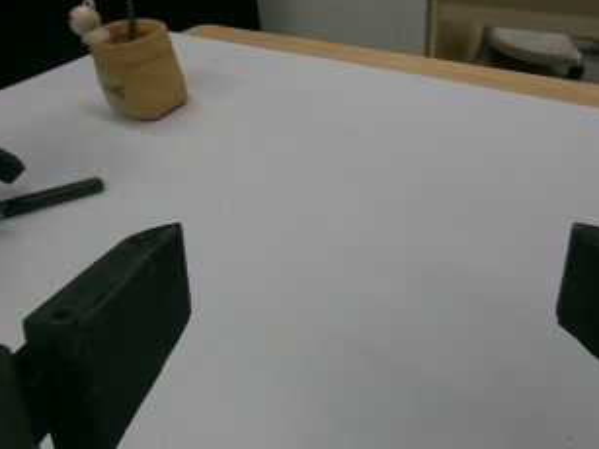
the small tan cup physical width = 3.0 inches
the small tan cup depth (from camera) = 15.2 inches
